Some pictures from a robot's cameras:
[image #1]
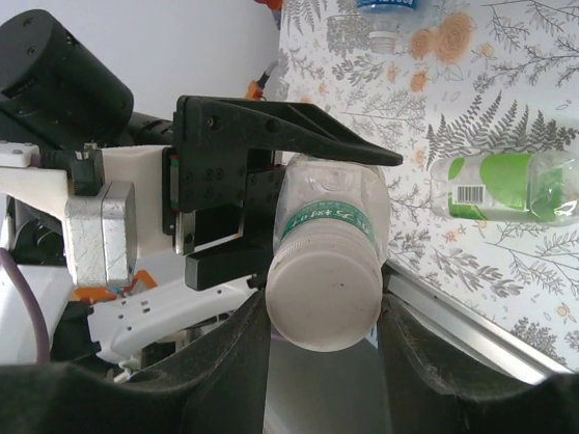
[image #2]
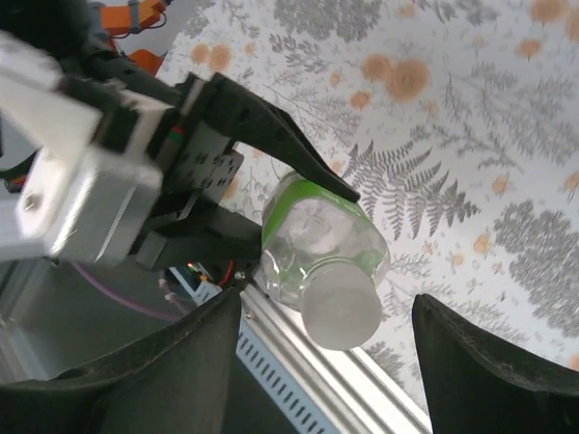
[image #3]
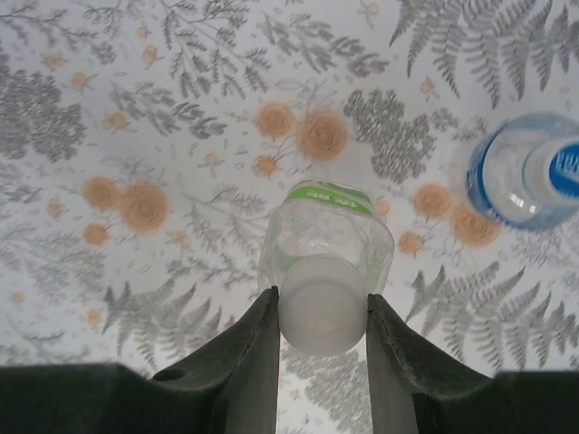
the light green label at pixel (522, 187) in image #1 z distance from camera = 30.6cm
